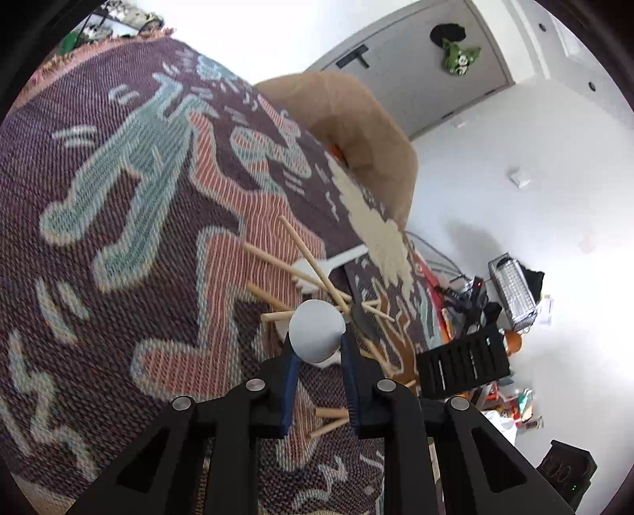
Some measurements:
Query: Estimate the depth separation of the spot at pixel (361,289) relative to the white plastic spoon at (316,331).
A) 15 cm
B) 9 cm
C) 26 cm
D) 44 cm
Result: A
Query: What depth does the camera see the spot at pixel (297,403) at?
A) 3 cm
B) 13 cm
C) 6 cm
D) 1 cm
Result: B
Query: Need depth of the spot at pixel (277,259) from the camera.
A) 5 cm
B) 9 cm
C) 3 cm
D) 17 cm
Result: D
Query: Looking at this photo, what's the depth of the spot at pixel (174,361)?
A) 9 cm
B) 16 cm
Result: A
Query: what depth is the spot at pixel (366,421) at
A) 11 cm
B) 21 cm
C) 6 cm
Result: C
Query: Estimate depth: the spot at pixel (301,432).
A) 12 cm
B) 7 cm
C) 21 cm
Result: A
